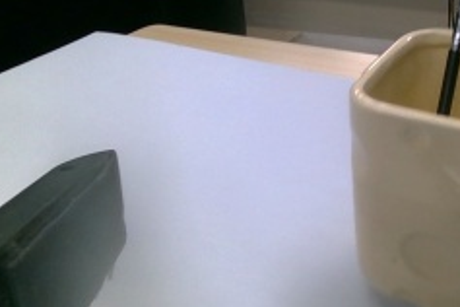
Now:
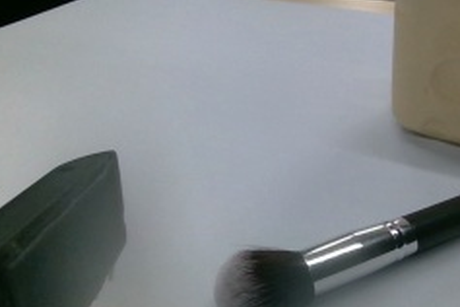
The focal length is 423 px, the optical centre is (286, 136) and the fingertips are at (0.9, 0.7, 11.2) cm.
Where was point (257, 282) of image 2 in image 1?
out of view
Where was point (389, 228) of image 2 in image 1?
out of view
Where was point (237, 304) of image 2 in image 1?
out of view
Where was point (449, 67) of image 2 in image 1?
[421, 241]
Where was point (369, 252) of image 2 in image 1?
out of view
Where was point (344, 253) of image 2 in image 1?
out of view
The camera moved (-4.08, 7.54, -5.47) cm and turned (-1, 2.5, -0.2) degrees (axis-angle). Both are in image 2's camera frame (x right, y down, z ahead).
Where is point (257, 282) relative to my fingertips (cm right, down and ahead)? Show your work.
Same point in image 1: out of view, so can't triangulate
Estimated depth ≈ 16.1 cm
Right of the camera = (x - centre x) · depth / focal length = (257 - 286) · 16.1 / 423 = -1.1 cm
Down from the camera = (y - centre y) · depth / focal length = (282 - 136) · 16.1 / 423 = 5.6 cm
Offset = (right, down, depth) - fingertips = (-1.1, 5.6, 16.1) - (0.9, 0.7, 11.2) = (-2.0, 4.9, 4.9) cm
If I closed now, would that point be between the fingertips? no
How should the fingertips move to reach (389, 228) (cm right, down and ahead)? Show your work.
Same point in image 1: out of view, so can't triangulate
Estimated depth ≈ 18.6 cm
Right of the camera = (x - centre x) · depth / focal length = (389 - 286) · 18.6 / 423 = 4.5 cm
Down from the camera = (y - centre y) · depth / focal length = (228 - 136) · 18.6 / 423 = 4.0 cm
Offset = (right, down, depth) - fingertips = (4.5, 4.0, 18.6) - (0.9, 0.7, 11.2) = (3.6, 3.3, 7.4) cm
If I closed now, would that point be between the fingertips? no
